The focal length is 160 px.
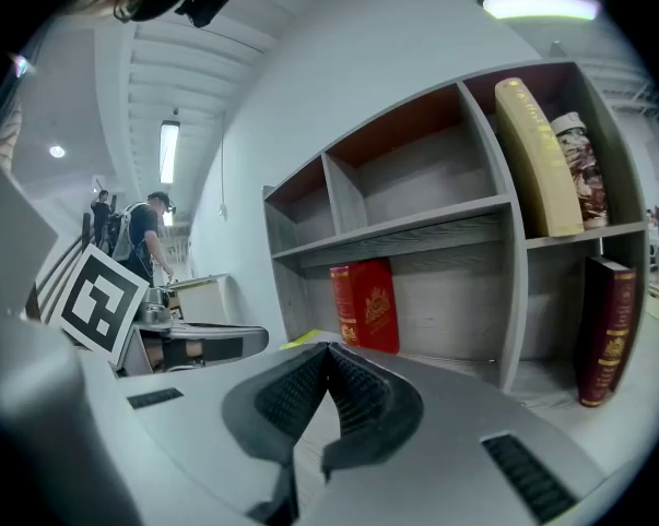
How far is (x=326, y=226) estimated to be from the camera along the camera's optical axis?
535 mm

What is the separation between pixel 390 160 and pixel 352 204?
0.153m

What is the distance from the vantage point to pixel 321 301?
607 mm

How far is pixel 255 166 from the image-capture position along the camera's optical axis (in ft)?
2.769

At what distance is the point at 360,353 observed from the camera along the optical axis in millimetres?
94

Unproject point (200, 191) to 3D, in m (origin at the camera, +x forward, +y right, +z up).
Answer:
(1.992, -1.922, 1.055)

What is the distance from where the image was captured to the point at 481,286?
0.274 m

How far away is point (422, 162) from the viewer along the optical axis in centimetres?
31.5

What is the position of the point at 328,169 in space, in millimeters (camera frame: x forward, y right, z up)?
(341, -3, 210)

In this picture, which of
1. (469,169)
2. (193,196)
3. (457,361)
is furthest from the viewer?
(193,196)

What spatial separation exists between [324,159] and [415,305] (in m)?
0.417

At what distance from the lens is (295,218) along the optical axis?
629mm

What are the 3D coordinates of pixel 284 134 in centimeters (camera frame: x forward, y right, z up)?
(64.2, -21.2, 59.7)

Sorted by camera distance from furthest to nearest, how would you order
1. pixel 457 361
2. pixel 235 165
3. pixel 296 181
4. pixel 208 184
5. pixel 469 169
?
1. pixel 208 184
2. pixel 235 165
3. pixel 296 181
4. pixel 457 361
5. pixel 469 169

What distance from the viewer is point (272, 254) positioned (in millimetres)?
543

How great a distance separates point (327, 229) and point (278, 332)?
70.0cm

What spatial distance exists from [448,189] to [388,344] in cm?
39.4

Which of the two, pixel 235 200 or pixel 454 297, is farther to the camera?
pixel 235 200

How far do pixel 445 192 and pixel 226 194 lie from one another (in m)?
1.496

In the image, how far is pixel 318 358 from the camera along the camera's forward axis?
96mm

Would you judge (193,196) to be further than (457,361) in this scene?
Yes

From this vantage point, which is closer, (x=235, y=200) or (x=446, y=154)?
(x=446, y=154)

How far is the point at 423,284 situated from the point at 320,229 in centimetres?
35.9
